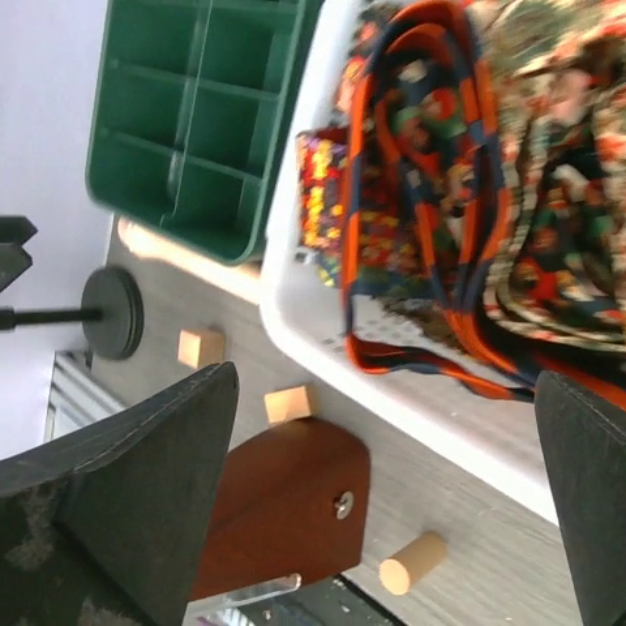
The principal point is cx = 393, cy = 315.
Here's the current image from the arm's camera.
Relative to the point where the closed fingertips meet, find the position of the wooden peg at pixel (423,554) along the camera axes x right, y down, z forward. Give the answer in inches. [0.9, 5.9, 9.5]
